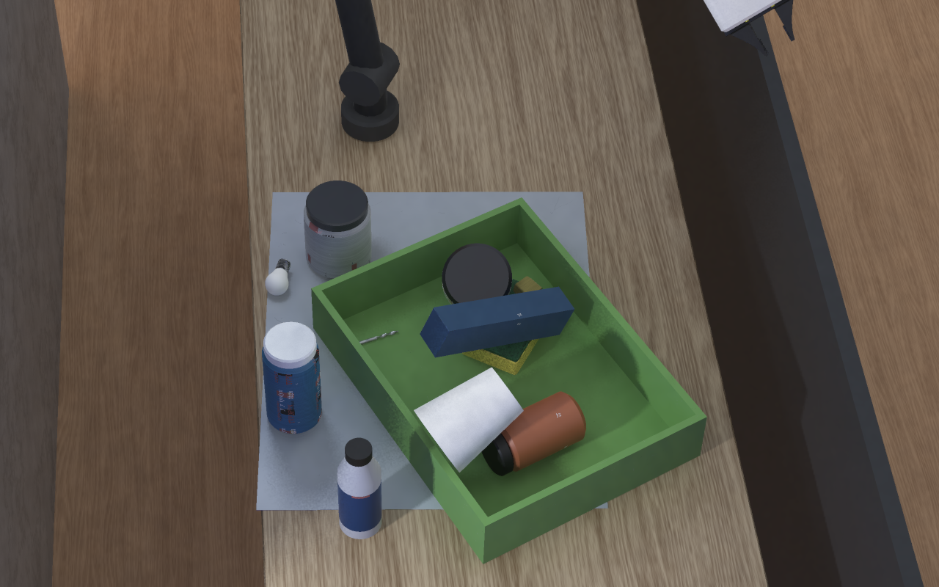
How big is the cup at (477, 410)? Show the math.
Physical size ≈ 9.9 cm
Opposite edges: (436, 441), (507, 388)
Apparent size = √((507 − 436)² + (441 − 388)²) = 89 px
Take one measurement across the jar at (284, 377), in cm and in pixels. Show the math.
Physical size ≈ 6.4 cm
Opposite edges: (264, 379), (319, 376)
Apparent size = √((319 − 264)² + (379 − 376)²) = 55 px
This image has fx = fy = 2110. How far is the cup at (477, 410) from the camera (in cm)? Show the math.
Distance from the camera = focal length × physical size / apparent size = 2110 × 9.9 / 89 = 234.7 cm
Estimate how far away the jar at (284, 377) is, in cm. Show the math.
Distance from the camera = focal length × physical size / apparent size = 2110 × 6.4 / 55 = 245.5 cm
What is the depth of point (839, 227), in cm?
389.7
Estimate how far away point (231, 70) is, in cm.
413.2
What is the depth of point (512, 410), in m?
2.374
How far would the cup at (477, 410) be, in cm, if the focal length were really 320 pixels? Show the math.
Distance from the camera = focal length × physical size / apparent size = 320 × 9.9 / 89 = 35.6 cm
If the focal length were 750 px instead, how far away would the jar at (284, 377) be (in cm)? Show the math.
Distance from the camera = focal length × physical size / apparent size = 750 × 6.4 / 55 = 87.3 cm
